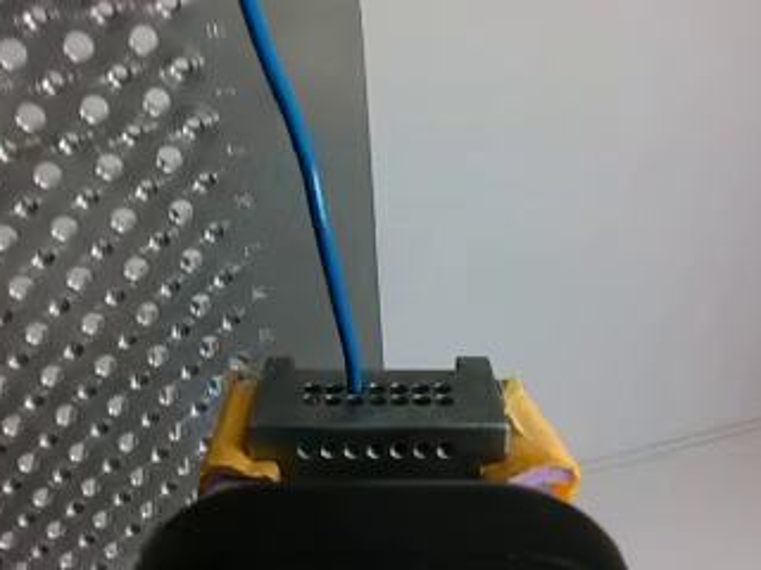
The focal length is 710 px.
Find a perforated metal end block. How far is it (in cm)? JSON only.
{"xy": [422, 428], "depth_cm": 11.1}
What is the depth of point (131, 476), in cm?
31.4
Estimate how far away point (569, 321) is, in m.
1.211
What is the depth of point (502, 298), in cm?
115.2
